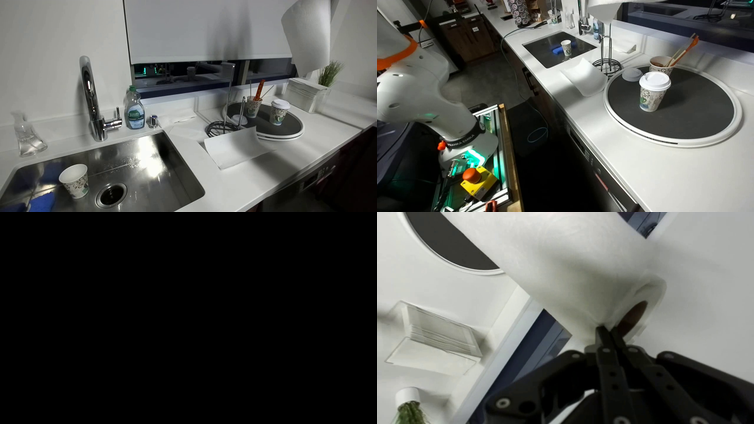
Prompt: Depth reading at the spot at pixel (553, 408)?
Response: 0.106 metres

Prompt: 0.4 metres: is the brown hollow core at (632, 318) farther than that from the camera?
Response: no

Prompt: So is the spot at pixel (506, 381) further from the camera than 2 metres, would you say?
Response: no

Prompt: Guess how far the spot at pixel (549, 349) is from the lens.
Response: 1.144 metres

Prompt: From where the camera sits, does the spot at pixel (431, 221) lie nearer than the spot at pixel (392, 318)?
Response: yes

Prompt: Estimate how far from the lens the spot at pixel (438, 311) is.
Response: 0.781 metres

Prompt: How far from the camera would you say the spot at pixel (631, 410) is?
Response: 0.074 metres

